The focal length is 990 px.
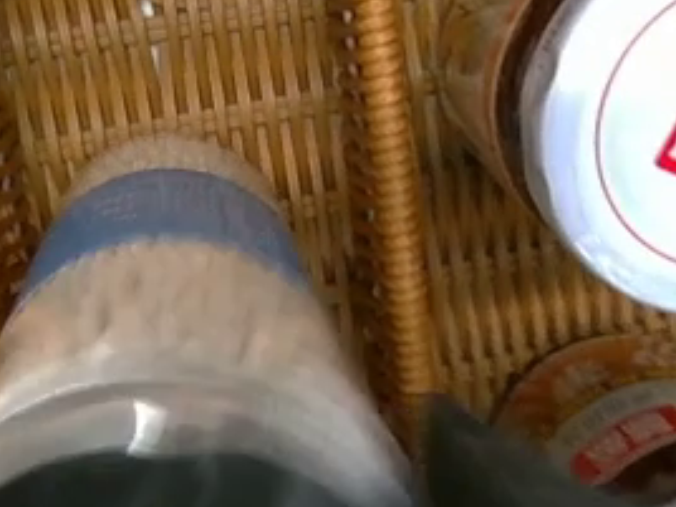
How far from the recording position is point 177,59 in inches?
9.20

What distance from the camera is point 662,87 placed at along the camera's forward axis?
0.497 feet

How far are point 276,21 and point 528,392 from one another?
11.0 centimetres

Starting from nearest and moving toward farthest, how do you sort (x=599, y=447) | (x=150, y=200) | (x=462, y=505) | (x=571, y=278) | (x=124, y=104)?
(x=462, y=505)
(x=150, y=200)
(x=599, y=447)
(x=124, y=104)
(x=571, y=278)

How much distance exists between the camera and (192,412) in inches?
3.97

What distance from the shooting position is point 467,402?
10.48 inches

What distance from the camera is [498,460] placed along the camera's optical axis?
0.12 meters

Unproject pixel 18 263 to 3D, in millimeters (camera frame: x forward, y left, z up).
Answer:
(217, 72, -2)

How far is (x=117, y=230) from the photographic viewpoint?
0.514ft

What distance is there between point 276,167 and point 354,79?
0.04 meters

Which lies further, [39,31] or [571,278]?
[571,278]

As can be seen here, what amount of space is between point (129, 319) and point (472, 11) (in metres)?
0.12

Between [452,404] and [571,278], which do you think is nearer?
[452,404]

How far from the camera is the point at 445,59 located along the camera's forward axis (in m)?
0.23

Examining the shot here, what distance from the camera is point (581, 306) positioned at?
267 mm

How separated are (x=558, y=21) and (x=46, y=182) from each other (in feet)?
0.43

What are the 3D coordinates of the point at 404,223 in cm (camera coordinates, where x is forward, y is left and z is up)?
(19.9, -1.3, 0.6)

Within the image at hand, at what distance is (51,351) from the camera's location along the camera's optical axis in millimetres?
115

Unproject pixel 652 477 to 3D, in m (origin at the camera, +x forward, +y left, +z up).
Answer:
(0.195, -0.059, -0.043)

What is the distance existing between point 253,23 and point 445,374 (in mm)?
102

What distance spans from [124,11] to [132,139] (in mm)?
30

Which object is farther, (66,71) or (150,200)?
(66,71)

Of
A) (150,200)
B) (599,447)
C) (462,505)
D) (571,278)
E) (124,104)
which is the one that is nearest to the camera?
(462,505)
